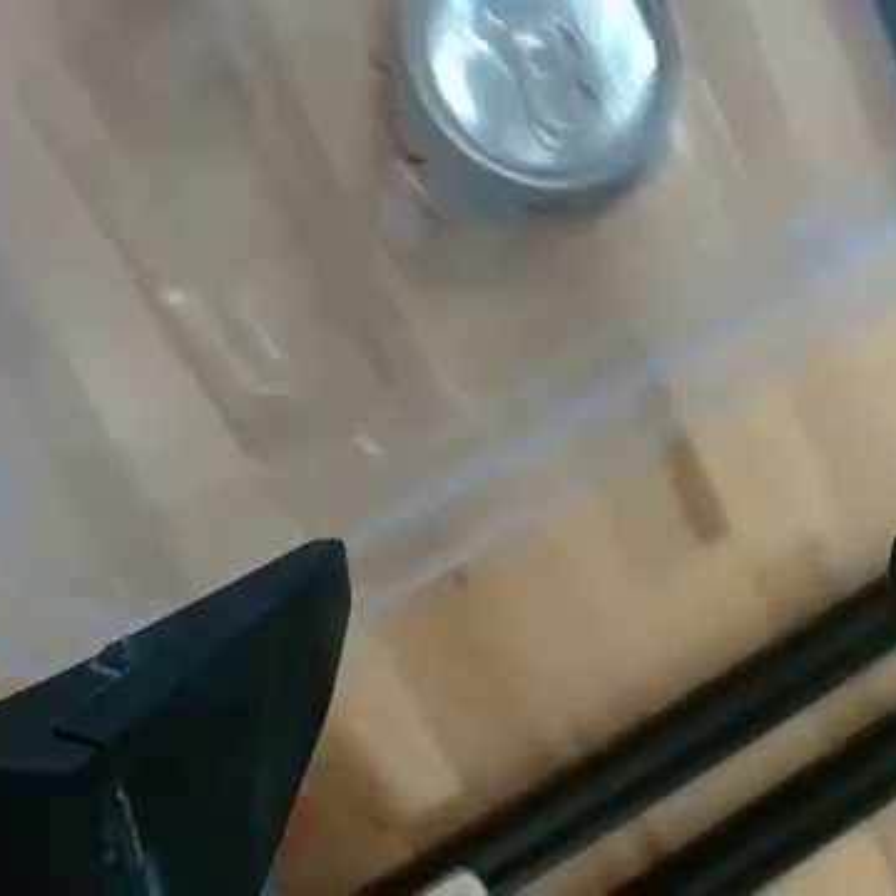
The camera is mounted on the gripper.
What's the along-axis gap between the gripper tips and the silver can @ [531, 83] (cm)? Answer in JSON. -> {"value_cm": 20.9}
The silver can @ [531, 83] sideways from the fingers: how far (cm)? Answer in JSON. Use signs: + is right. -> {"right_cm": -2.1}
